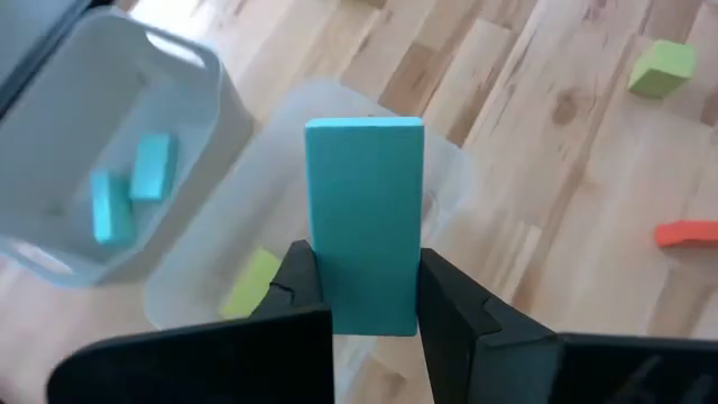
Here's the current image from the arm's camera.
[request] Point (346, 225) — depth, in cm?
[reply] roughly 9 centimetres
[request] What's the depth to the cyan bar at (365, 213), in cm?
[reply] roughly 9 centimetres
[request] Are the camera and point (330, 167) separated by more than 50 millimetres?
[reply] yes
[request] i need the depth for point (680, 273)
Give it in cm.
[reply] roughly 28 centimetres
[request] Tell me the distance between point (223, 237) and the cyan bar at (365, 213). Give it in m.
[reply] roughly 0.26 metres
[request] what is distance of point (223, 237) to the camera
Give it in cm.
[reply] roughly 32 centimetres
